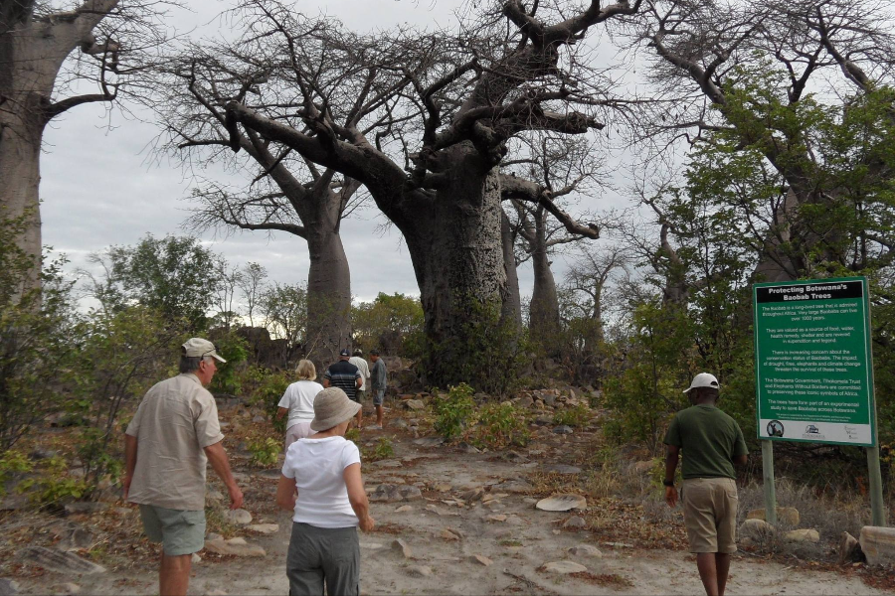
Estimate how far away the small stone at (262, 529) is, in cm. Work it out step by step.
Endpoints: (245, 528), (278, 528)
True size ≈ 23.0 cm
Apparent size = 278 - 245 = 33 px
Focal length ≈ 750 px
Depth = focal length × true size / apparent size = 750 × 23.0 / 33 = 522.7 cm
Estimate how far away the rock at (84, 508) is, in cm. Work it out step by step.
Endpoints: (64, 508), (109, 506)
True size ≈ 30.2 cm
Apparent size = √((109 - 64)² + (508 - 506)²) = 45 px
Depth = focal length × true size / apparent size = 750 × 30.2 / 45 = 503.3 cm
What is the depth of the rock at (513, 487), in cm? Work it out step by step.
Endpoints: (493, 485), (532, 489)
True size ≈ 35.9 cm
Apparent size = √((532 - 493)² + (489 - 485)²) = 39 px
Depth = focal length × true size / apparent size = 750 × 35.9 / 39 = 690.4 cm
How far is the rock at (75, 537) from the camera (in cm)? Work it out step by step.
Endpoints: (57, 543), (93, 543)
True size ≈ 21.9 cm
Apparent size = 93 - 57 = 36 px
Depth = focal length × true size / apparent size = 750 × 21.9 / 36 = 456.2 cm
